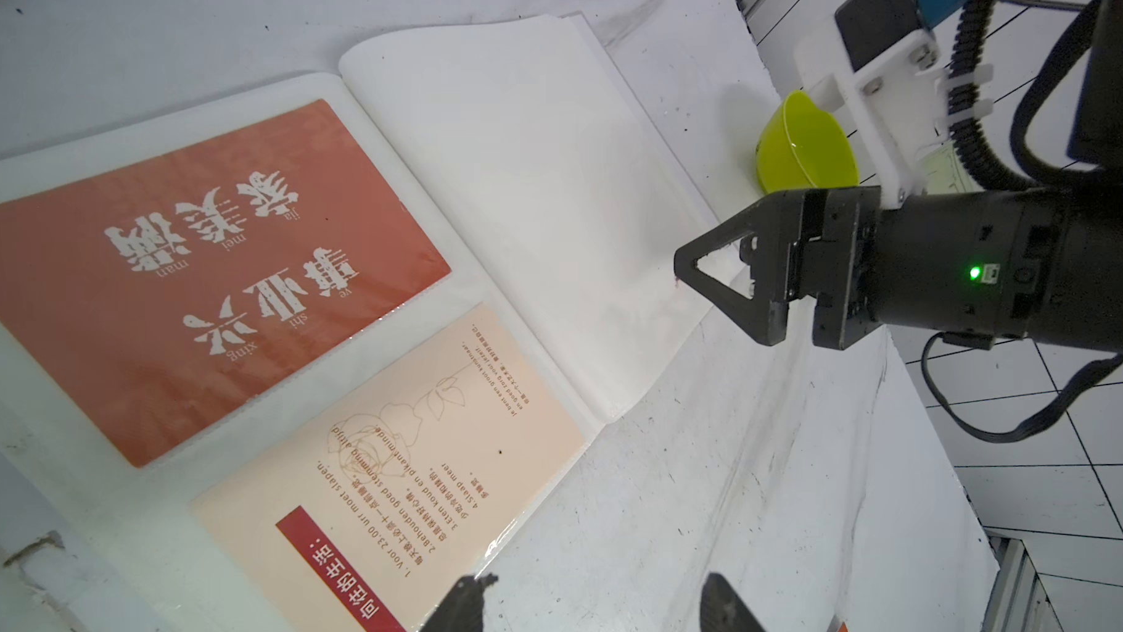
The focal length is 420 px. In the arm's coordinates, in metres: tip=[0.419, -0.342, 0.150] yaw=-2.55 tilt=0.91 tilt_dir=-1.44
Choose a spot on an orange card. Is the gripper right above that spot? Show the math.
Orange card: at (179, 276)
Spot straight below the gripper: (451, 547)
Offset right in the picture ≈ -0.120 m
Offset up in the picture ≈ 0.101 m
Picture right, in the arm's axes = (cos(yaw), sin(yaw)) = (cos(-2.55), sin(-2.55)) = (-0.830, -0.558)
Picture up, in the arm's axes = (-sin(yaw), cos(yaw)) = (0.558, -0.830)
Move = offset right * picture right + offset up * picture up = -0.120 * (-0.830, -0.558) + 0.101 * (0.558, -0.830) = (0.156, -0.017) m
New position = tip + move = (0.419, -0.342) + (0.156, -0.017) = (0.575, -0.359) m
Length of the move = sqrt(0.156^2 + (-0.017)^2) = 0.157 m
Lined up (within 0.02 m)? 0.157 >= 0.02, so no
